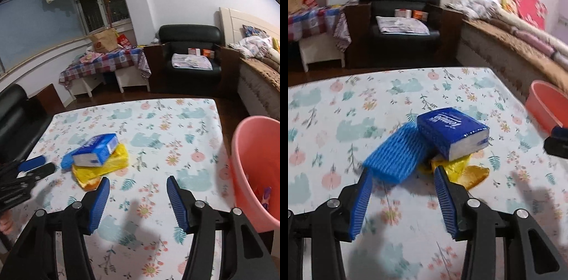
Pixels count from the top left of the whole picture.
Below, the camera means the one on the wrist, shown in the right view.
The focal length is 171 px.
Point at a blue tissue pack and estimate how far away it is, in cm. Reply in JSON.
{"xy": [451, 130], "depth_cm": 16.2}
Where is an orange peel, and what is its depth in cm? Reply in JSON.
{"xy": [476, 176], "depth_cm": 16.2}
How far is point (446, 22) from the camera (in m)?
1.115
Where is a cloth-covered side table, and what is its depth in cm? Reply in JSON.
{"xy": [292, 25], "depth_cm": 91.6}
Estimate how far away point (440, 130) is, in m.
0.166
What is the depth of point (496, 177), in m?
0.182
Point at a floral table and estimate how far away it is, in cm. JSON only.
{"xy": [297, 138], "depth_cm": 20.1}
